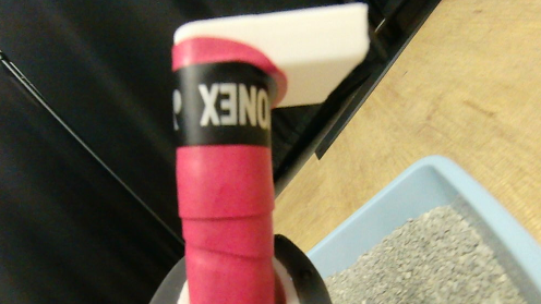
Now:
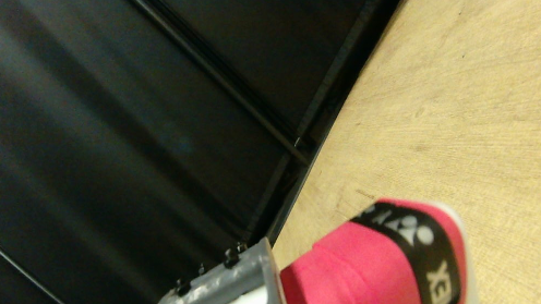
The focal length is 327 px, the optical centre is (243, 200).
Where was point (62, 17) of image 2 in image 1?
out of view
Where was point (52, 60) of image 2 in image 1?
out of view
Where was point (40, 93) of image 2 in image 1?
out of view
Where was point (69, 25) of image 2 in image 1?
out of view
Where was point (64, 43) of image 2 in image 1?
out of view
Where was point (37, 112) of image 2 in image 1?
out of view
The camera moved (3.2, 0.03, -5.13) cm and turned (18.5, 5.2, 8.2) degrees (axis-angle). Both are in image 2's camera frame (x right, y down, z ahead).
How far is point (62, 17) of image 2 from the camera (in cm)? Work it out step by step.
Same point in image 1: out of view, so can't triangulate
Estimated depth ≈ 60.6 cm
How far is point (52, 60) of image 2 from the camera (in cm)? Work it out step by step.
Same point in image 1: out of view, so can't triangulate
Estimated depth ≈ 61.4 cm
